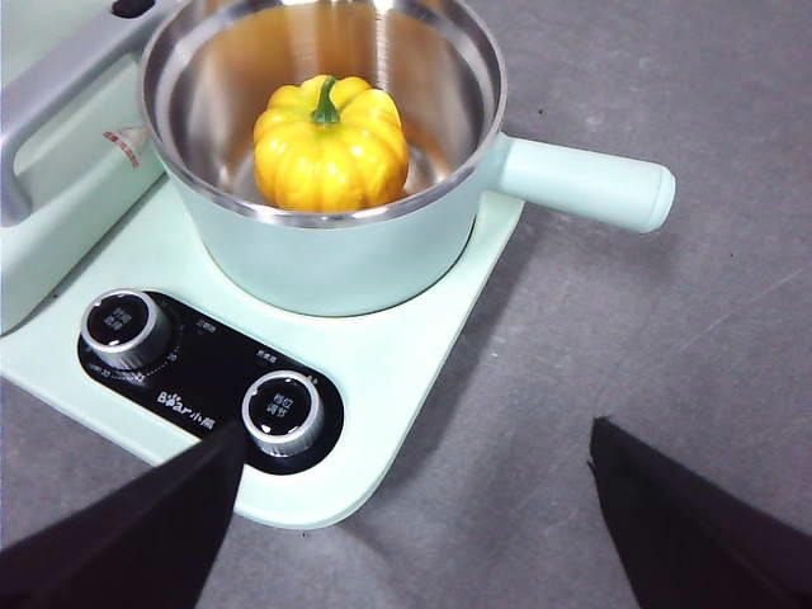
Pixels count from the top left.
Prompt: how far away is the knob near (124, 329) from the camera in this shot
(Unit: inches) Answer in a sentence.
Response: The z-distance from the camera to the knob near (124, 329) is 10.2 inches.

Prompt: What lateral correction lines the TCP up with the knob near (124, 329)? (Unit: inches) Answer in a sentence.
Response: I need to move sideways to line up with the knob near (124, 329), and the move is 5.2 inches to the left.

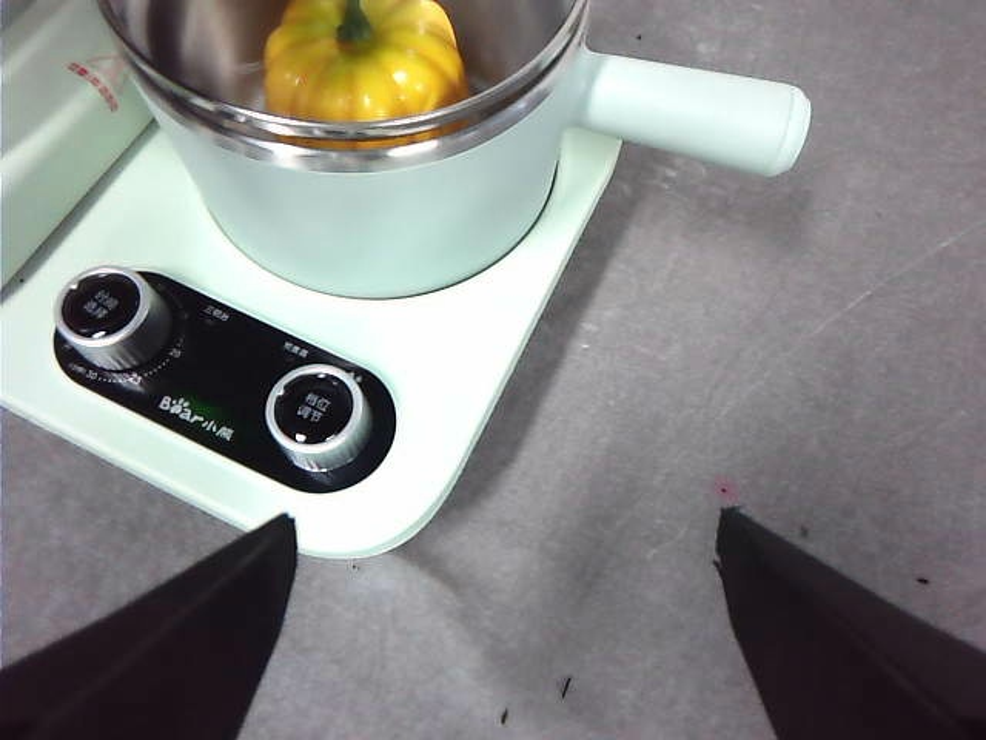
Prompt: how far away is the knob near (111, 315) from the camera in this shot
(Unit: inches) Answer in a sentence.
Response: The z-distance from the camera to the knob near (111, 315) is 9.7 inches.

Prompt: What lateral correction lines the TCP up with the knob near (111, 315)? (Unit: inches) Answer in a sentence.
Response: I need to move sideways to line up with the knob near (111, 315), and the move is 5.5 inches to the left.

